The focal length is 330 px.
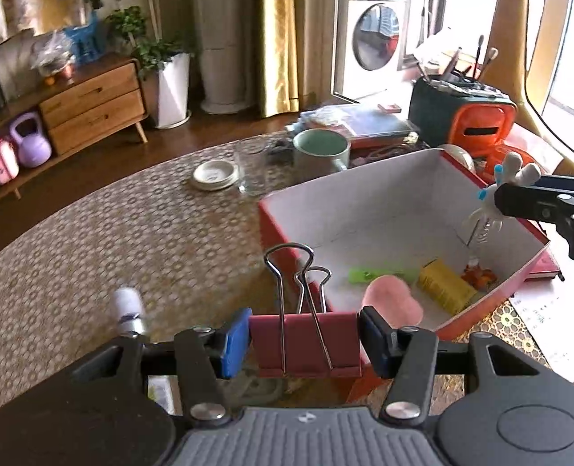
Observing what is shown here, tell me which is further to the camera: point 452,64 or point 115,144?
point 115,144

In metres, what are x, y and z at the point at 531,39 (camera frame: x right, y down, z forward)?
(0.853, -0.693, 0.788)

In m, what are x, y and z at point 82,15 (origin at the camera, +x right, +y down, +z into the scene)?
(-1.016, -1.050, 1.133)

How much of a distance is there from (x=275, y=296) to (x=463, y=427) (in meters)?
0.355

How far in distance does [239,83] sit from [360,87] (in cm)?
76.9

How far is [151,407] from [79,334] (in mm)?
395

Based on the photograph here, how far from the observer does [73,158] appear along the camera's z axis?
61.52 inches

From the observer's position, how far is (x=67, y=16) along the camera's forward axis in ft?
3.590

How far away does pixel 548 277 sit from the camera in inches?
15.15

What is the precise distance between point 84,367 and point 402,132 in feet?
2.068

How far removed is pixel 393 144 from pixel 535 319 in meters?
0.407

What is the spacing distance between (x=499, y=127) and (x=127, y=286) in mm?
708

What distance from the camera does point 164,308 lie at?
1.268ft

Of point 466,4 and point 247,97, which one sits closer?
point 247,97

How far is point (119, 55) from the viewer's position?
4.584ft

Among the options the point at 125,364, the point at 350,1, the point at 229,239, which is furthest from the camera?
the point at 350,1

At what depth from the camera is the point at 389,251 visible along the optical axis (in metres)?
0.437

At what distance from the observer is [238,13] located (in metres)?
1.416

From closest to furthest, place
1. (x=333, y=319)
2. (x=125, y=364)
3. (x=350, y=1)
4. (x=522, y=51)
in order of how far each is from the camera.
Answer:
(x=125, y=364)
(x=333, y=319)
(x=522, y=51)
(x=350, y=1)

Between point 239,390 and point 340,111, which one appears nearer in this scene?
point 239,390

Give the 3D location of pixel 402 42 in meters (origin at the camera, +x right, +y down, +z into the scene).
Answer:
(0.827, -1.398, 2.049)

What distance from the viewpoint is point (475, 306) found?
9.99 inches

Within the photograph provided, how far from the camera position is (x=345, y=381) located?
0.900ft
